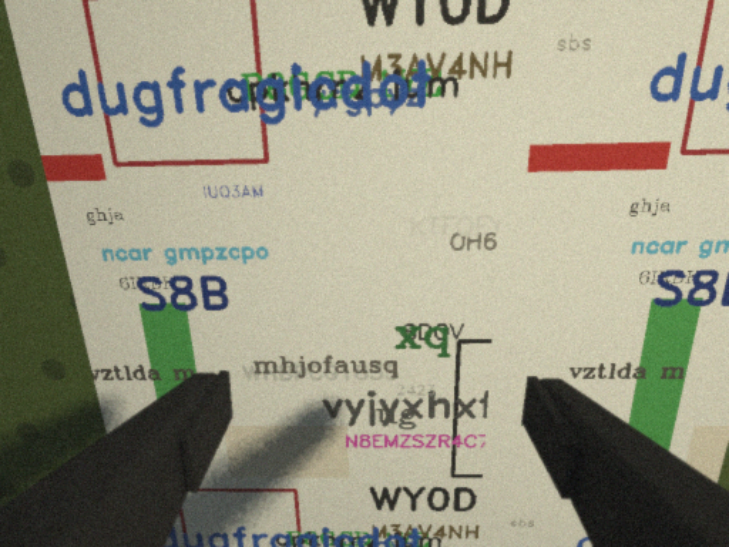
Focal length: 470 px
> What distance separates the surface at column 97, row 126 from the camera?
around 12.9 cm
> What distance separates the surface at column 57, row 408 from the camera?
around 16.0 cm
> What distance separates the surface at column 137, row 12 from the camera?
around 12.0 cm
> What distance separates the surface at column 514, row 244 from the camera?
around 13.6 cm
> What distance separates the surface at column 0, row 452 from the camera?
around 16.6 cm
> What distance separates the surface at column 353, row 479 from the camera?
around 16.5 cm
